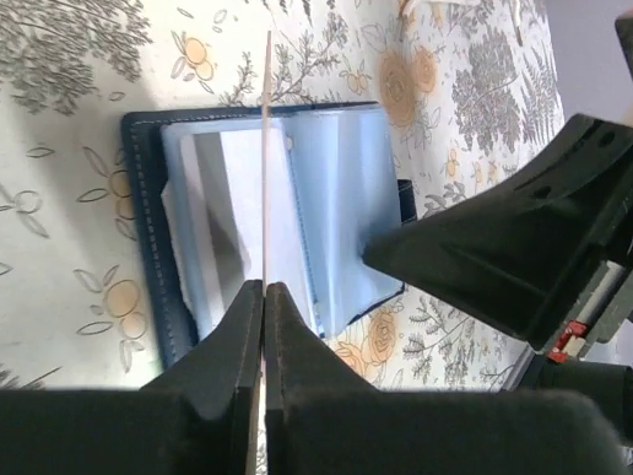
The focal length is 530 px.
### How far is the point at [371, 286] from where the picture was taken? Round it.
26 cm

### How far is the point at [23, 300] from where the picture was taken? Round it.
14 cm

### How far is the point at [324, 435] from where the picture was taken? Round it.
3 cm

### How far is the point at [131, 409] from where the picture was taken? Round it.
3 cm

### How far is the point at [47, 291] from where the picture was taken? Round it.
14 cm

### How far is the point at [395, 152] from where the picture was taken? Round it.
31 cm

